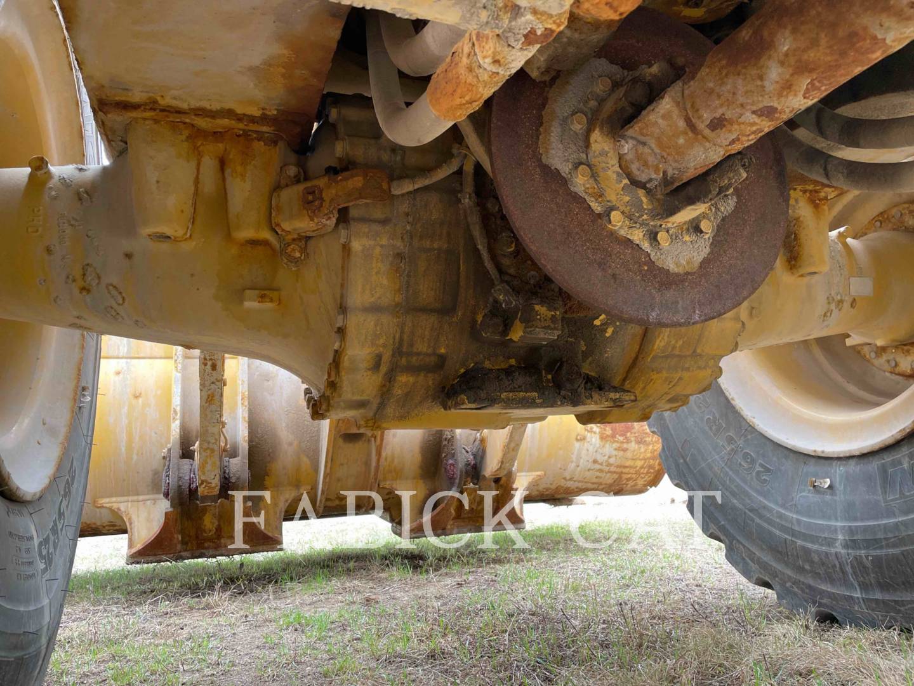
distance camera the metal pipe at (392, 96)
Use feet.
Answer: 6.4 ft
